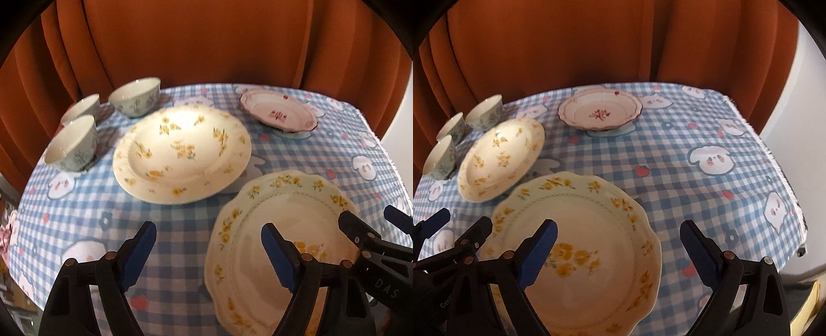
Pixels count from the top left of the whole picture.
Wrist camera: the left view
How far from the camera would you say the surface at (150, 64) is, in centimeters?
34.0 cm
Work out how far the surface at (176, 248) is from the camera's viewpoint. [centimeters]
17.0 cm
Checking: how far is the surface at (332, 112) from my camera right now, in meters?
0.371 m
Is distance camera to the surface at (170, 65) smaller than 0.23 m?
no
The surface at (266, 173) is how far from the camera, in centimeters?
23.0 cm
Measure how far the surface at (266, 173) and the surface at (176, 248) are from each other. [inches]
6.4 in
